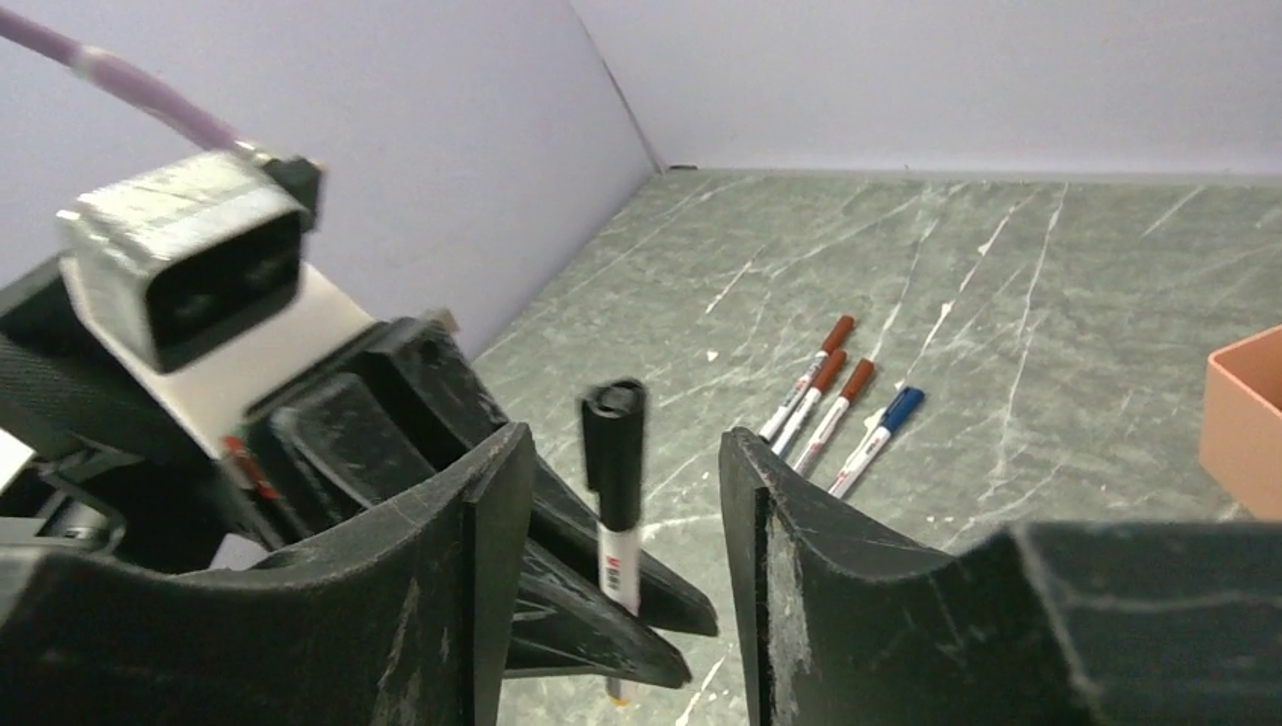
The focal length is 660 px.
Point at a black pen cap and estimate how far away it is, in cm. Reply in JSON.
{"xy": [611, 407], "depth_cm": 13.1}
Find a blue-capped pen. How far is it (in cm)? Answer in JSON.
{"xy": [910, 397], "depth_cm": 47.5}
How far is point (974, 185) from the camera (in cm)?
61.3
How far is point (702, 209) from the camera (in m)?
0.814
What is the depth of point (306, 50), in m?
0.643
